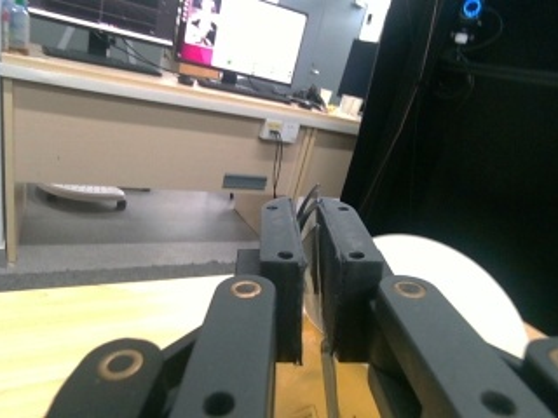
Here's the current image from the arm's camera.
> Estimate the camera's range to point 6,101. Use feet. No need to be exact.
Around 4 ft.
> Estimate the camera's range to point 525,284. Use feet. No need to be exact.
Around 4 ft.
> Estimate the camera's range to point 192,23. Use feet. No need to be exact.
Around 5 ft.
> Estimate the camera's range to point 518,40. Use feet. No need to be exact.
Around 4 ft.
> Estimate the camera's range to point 47,284. Use feet. No need to be exact.
Around 4 ft.
